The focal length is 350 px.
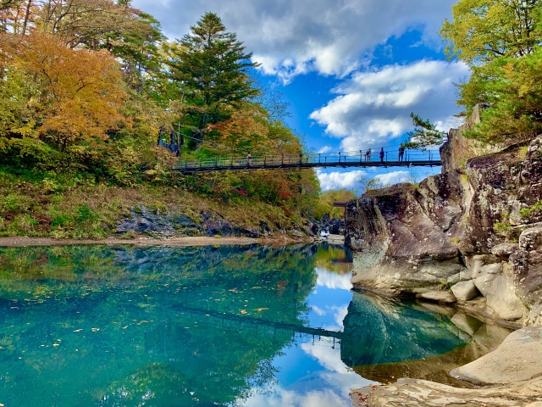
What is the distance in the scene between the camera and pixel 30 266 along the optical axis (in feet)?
38.0

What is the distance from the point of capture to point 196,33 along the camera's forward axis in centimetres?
3164

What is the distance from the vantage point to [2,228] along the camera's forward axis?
15797mm

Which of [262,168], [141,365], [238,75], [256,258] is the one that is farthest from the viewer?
[238,75]

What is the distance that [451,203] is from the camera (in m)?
11.0

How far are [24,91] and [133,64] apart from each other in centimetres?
1359

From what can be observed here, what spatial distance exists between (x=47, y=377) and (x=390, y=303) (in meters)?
8.83

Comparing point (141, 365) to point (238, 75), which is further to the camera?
point (238, 75)

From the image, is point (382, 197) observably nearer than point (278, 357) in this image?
No

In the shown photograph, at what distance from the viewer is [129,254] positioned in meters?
16.3

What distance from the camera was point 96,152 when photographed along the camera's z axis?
72.0 feet

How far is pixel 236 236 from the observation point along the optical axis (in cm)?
2753

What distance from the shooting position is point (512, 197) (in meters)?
7.71

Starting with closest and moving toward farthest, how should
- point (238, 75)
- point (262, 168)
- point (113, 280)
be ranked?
point (113, 280)
point (262, 168)
point (238, 75)

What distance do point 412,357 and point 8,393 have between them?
6.11 metres

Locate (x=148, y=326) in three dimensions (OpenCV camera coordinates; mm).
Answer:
(-2504, 2521, 7078)

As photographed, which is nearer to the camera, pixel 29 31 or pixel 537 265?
pixel 537 265

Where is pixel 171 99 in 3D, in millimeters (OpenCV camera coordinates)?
(-9079, -9466, 31562)

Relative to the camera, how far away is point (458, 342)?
697cm

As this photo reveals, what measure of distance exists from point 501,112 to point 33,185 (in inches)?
823

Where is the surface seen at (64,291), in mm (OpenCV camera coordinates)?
(-5491, 2334, 9211)

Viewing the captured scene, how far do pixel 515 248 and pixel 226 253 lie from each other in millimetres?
15364

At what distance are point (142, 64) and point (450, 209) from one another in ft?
94.8
